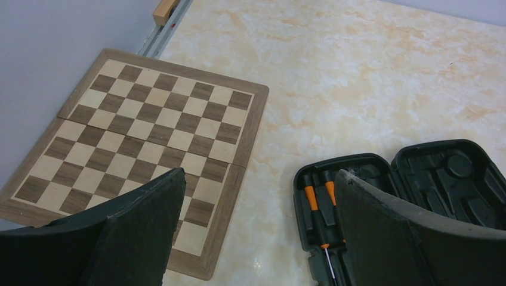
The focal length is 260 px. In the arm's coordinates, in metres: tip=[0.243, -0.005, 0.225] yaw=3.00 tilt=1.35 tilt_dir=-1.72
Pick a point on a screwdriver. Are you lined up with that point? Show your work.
Screwdriver: at (317, 218)
Where the gripper would land if lowered straight down: (248, 232)
Error right in the picture ≈ 0.086 m
Error up in the picture ≈ 0.014 m
Picture right, in the arm's axes = (cos(yaw), sin(yaw)) = (cos(3.00), sin(3.00)) = (-0.990, 0.141)
Picture up, in the arm's axes = (-sin(yaw), cos(yaw)) = (-0.141, -0.990)
Move = error right × picture right + error up × picture up = 0.086 × (-0.990, 0.141) + 0.014 × (-0.141, -0.990) = (-0.087, -0.002) m
Goal = tip + move = (0.243, -0.005) + (-0.087, -0.002) = (0.156, -0.007) m
Distance to move = √((-0.087)² + (-0.002)²) = 0.087 m
Lined up (within 0.02 m)? 0.087 ≥ 0.02, so no
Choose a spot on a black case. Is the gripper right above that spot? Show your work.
Black case: at (441, 175)
Where the gripper would land if lowered straight down: (248, 232)
Error right in the picture ≈ 0.277 m
Error up in the picture ≈ 0.079 m
Picture right, in the arm's axes = (cos(yaw), sin(yaw)) = (cos(3.00), sin(3.00)) = (-0.990, 0.141)
Picture up, in the arm's axes = (-sin(yaw), cos(yaw)) = (-0.141, -0.990)
Move = error right × picture right + error up × picture up = 0.277 × (-0.990, 0.141) + 0.079 × (-0.141, -0.990) = (-0.285, -0.039) m
Goal = tip + move = (0.243, -0.005) + (-0.285, -0.039) = (-0.042, -0.044) m
Distance to move = √((-0.285)² + (-0.039)²) = 0.288 m
Lined up (within 0.02 m)? 0.288 ≥ 0.02, so no
